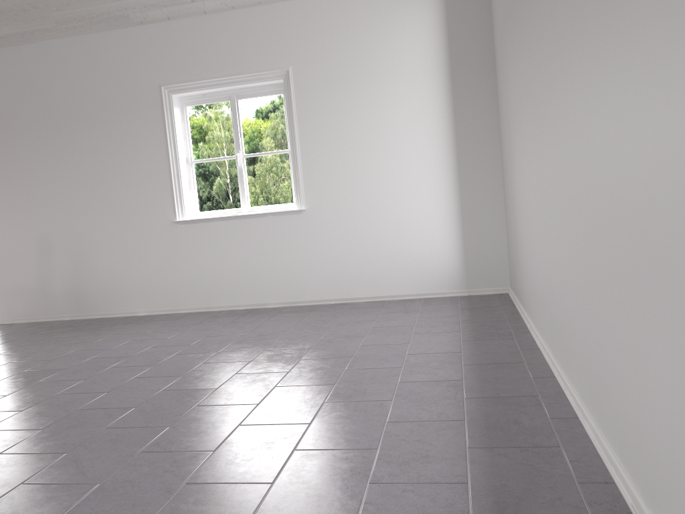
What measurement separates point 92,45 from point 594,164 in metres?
5.09

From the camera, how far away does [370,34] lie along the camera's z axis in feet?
16.4

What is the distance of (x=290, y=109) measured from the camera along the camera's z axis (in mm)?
5182

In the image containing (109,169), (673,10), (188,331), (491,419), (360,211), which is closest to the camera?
(673,10)

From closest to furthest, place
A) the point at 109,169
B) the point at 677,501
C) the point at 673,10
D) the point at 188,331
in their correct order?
the point at 673,10 < the point at 677,501 < the point at 188,331 < the point at 109,169

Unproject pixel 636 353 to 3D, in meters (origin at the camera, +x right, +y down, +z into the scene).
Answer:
(0.72, 0.24, 1.45)

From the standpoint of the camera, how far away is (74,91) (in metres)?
5.53

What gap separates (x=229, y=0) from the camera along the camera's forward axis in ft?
16.7

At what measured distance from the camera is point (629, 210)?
1415mm

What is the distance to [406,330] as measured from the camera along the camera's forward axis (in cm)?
390

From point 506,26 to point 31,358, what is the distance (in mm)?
3887

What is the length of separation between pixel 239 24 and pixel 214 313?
2557 mm

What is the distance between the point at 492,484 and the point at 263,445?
0.86 m

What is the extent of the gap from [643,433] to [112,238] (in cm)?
512

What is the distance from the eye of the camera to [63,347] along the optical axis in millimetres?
4406

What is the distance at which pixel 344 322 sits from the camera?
14.3 ft

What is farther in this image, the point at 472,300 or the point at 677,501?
the point at 472,300

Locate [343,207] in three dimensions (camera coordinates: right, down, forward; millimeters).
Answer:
(9, -429, 5177)

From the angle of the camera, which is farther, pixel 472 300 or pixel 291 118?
pixel 291 118

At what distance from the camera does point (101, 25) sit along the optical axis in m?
5.36

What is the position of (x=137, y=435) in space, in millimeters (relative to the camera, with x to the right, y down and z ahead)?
(-837, 728, 2422)

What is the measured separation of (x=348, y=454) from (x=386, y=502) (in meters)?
0.37
